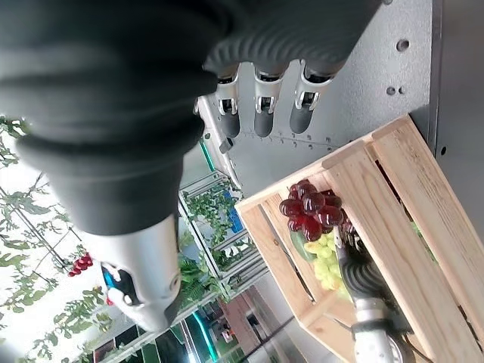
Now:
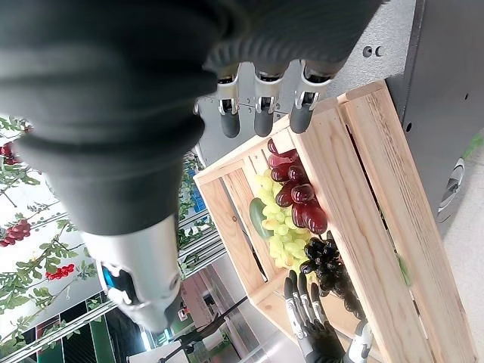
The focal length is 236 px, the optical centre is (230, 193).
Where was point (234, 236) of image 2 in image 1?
[277, 259]
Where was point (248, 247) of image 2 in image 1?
[292, 269]
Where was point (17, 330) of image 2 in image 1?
[82, 353]
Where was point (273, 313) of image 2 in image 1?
[325, 336]
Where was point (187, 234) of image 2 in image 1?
[228, 255]
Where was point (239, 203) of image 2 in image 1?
[279, 227]
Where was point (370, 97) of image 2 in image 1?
[396, 133]
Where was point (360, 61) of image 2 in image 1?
[383, 98]
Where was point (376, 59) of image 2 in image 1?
[399, 97]
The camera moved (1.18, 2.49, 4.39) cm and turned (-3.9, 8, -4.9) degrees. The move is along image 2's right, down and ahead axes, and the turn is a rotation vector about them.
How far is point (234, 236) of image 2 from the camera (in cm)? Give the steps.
Match in image 1: (277, 259)
Lens distortion: small
Without the rotation = (277, 259) rotated by (3.9, -8, 4.9) degrees = (238, 243)
Parallax in y = 243 - 236 = 7 px, too small to triangulate
Depth: about 57.7 cm
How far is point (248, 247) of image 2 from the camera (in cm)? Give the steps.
Match in image 1: (292, 269)
Lens distortion: small
Without the rotation = (292, 269) rotated by (3.9, -8, 4.9) degrees = (251, 253)
Parallax in y = 253 - 247 = 6 px, too small to triangulate
Depth: about 58.8 cm
